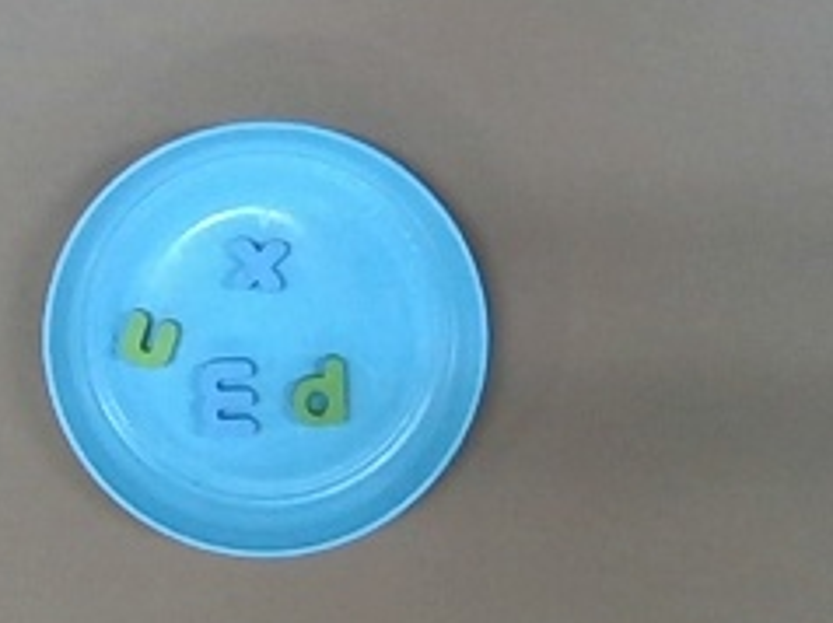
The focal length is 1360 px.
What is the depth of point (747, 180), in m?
0.632
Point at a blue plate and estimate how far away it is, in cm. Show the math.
Location: (267, 309)
Edges: (43, 339), (484, 339)
Apparent size = 484 - 43 = 441 px
Real size: about 19.9 cm
Distance = focal length * real size / apparent size = 1360 * 19.9 / 441 = 61.4 cm
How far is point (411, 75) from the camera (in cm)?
62.2
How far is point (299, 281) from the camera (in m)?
0.628
